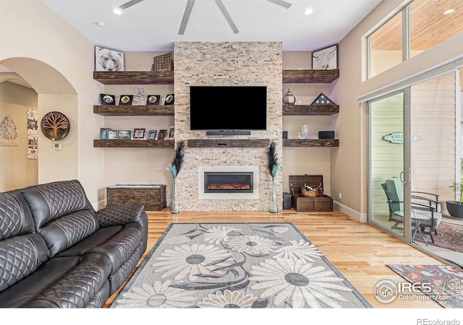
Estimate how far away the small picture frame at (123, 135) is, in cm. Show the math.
Opposite edges: (117, 134), (131, 134)
True span ≈ 31.2 cm
Span in the image = 131 - 117 = 14 px
Focal length ≈ 230 px
Depth = focal length · true span / span in the image = 230 · 31.2 / 14 = 512.6 cm
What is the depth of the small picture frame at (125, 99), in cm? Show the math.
Opposite edges: (119, 99), (132, 99)
True span ≈ 30.1 cm
Span in the image = 132 - 119 = 13 px
Depth = focal length · true span / span in the image = 230 · 30.1 / 13 = 532.5 cm
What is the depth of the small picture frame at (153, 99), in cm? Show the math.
Opposite edges: (146, 99), (160, 99)
True span ≈ 30.4 cm
Span in the image = 160 - 146 = 14 px
Depth = focal length · true span / span in the image = 230 · 30.4 / 14 = 499.4 cm
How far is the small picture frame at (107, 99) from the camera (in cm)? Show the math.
Opposite edges: (99, 99), (115, 99)
True span ≈ 34.0 cm
Span in the image = 115 - 99 = 16 px
Depth = focal length · true span / span in the image = 230 · 34.0 / 16 = 488.8 cm
